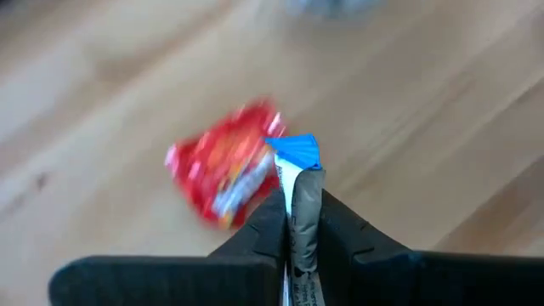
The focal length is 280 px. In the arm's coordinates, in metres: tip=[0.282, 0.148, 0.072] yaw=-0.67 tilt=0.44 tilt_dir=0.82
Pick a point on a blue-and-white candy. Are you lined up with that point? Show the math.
Blue-and-white candy: pixel (297, 174)
Going straight down, the gripper lands at: (284, 193)
Error right in the picture ~ -0.004 m
Error up in the picture ~ 0.010 m
Picture right, in the arm's axes = (cos(yaw), sin(yaw)) = (cos(-0.67), sin(-0.67)) = (0.784, -0.621)
Picture up, in the arm's axes = (-sin(yaw), cos(yaw)) = (0.621, 0.784)
Move = error right * picture right + error up * picture up = -0.004 * (0.784, -0.621) + 0.010 * (0.621, 0.784) = (0.003, 0.010) m
Target = tip + move = (0.282, 0.148) + (0.003, 0.010) = (0.285, 0.158) m
Length of the move = sqrt(0.003**2 + 0.010**2) = 0.010 m
Lined up (within 0.02 m)? 0.010 < 0.02, so yes
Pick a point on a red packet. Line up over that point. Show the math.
Red packet: pixel (223, 166)
Going straight down, the gripper lands at: (284, 193)
Error right in the picture ~ -0.041 m
Error up in the picture ~ 0.018 m
Picture right, in the arm's axes = (cos(yaw), sin(yaw)) = (cos(-0.67), sin(-0.67)) = (0.784, -0.621)
Picture up, in the arm's axes = (-sin(yaw), cos(yaw)) = (0.621, 0.784)
Move = error right * picture right + error up * picture up = -0.041 * (0.784, -0.621) + 0.018 * (0.621, 0.784) = (-0.021, 0.040) m
Target = tip + move = (0.282, 0.148) + (-0.021, 0.040) = (0.261, 0.188) m
Length of the move = sqrt((-0.021)**2 + 0.040**2) = 0.045 m
Already lined up (within 0.02 m)? 0.045 >= 0.02, so no
